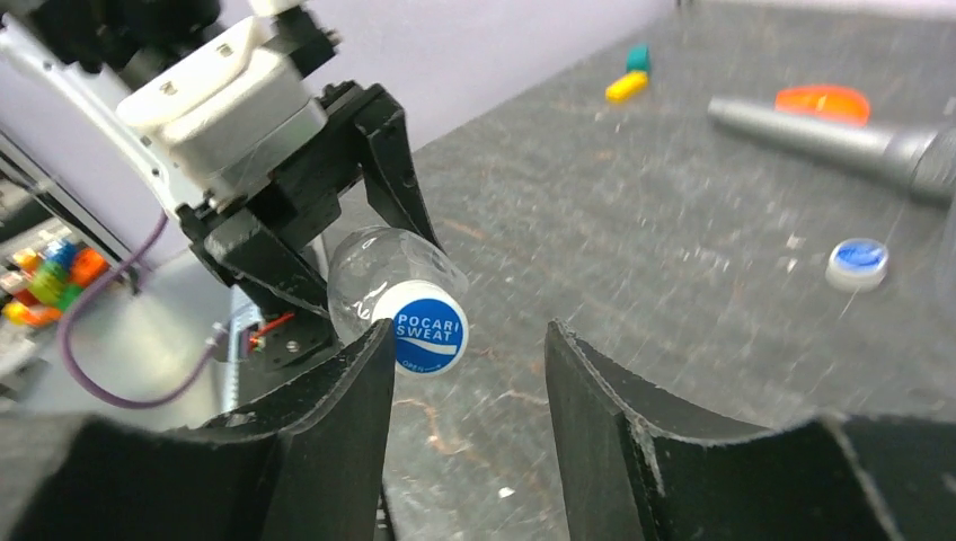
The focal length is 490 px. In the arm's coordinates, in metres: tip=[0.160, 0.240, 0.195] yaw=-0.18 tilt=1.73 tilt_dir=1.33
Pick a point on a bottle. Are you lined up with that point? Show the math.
Bottle: at (423, 292)
Going straight down, the gripper lands: below the picture
Gap right in the picture: about -0.014 m
Gap up in the picture: about 0.013 m
Picture right, in the arm's axes = (cos(yaw), sin(yaw)) = (cos(-0.18), sin(-0.18)) = (0.984, -0.179)
Picture up, in the arm's axes = (-sin(yaw), cos(yaw)) = (0.179, 0.984)
Move = gap right * picture right + gap up * picture up = -0.014 * (0.984, -0.179) + 0.013 * (0.179, 0.984) = (-0.011, 0.015) m
Target = tip + move = (0.160, 0.240) + (-0.011, 0.015) = (0.149, 0.255) m
Length of the move = sqrt((-0.011)^2 + 0.015^2) = 0.019 m
Lined up (within 0.02 m)? 0.019 < 0.02, so yes
